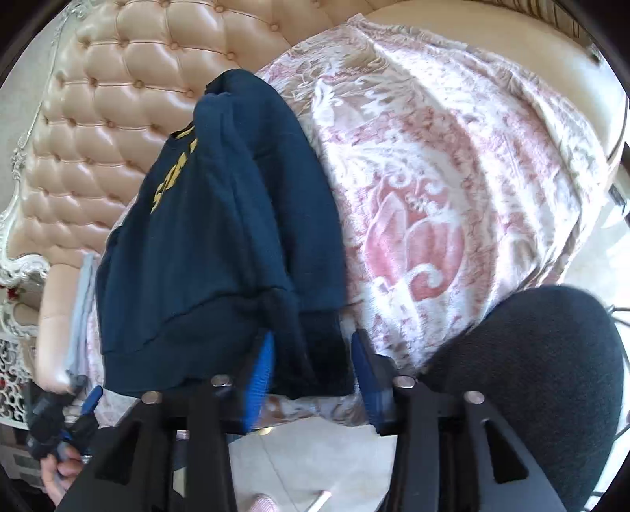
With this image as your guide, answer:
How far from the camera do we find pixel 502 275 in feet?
0.375

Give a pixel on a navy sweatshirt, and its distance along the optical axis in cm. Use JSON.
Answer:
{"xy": [220, 243], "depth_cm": 13.7}

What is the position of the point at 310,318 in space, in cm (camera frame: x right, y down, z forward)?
(-0.1, 2.5, 13.0)

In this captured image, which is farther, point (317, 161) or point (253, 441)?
point (253, 441)

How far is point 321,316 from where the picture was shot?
0.130 metres

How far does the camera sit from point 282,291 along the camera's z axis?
4.87 inches

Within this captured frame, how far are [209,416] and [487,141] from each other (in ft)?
0.738

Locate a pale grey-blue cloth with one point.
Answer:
(82, 307)

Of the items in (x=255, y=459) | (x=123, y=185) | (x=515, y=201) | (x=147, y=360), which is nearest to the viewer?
(x=515, y=201)

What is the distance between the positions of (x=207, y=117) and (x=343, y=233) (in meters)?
0.144

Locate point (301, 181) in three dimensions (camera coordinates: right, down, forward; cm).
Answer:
(-0.7, -5.8, 14.7)

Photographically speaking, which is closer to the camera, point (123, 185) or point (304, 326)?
point (304, 326)

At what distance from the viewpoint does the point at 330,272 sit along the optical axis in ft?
0.436

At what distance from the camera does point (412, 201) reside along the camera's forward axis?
142 mm

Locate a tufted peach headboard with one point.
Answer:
[109,129]

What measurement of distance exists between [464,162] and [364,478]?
0.829 m

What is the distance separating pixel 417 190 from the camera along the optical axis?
14.3 cm

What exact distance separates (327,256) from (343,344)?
0.050 meters

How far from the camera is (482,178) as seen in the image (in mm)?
127

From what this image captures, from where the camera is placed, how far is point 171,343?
15.1 cm
